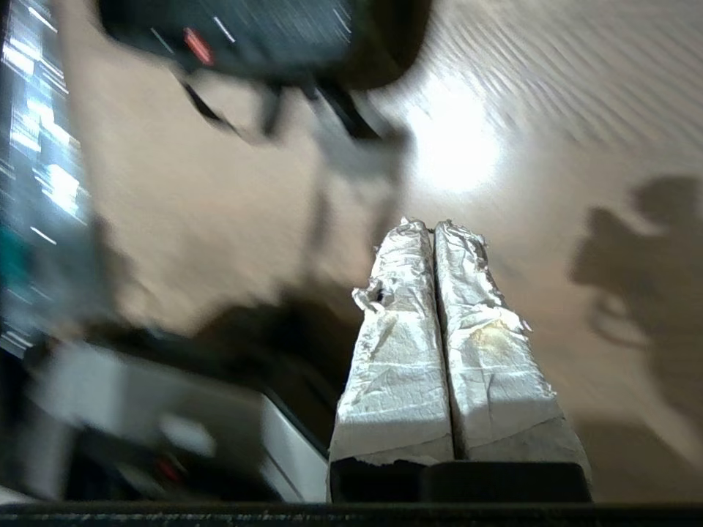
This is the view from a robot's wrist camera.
Which is closest to the camera between pixel (567, 303) and pixel (175, 274)?
(a) pixel (567, 303)
(b) pixel (175, 274)
(a) pixel (567, 303)

Looking at this photo, what's the depth of pixel (612, 145)?
(a) 85.1 centimetres
(b) 50.8 centimetres
(b) 50.8 centimetres

Measure pixel (23, 135) to pixel (600, 66), straight line.
(a) 38.3 centimetres
(b) 81.1 centimetres
(b) 81.1 centimetres

delta depth pixel (23, 135) vs pixel (280, 154)?
(a) 6.3 centimetres
(b) 10.0 centimetres
(b) 10.0 centimetres

From this vantage point, how far off is pixel (667, 329)?
(a) 86.7 centimetres
(b) 52.8 centimetres
(b) 52.8 centimetres

the depth at pixel (600, 66)?
(a) 526.5 centimetres
(b) 49.8 centimetres
(c) 109.2 centimetres
(d) 239.8 centimetres
(b) 49.8 centimetres

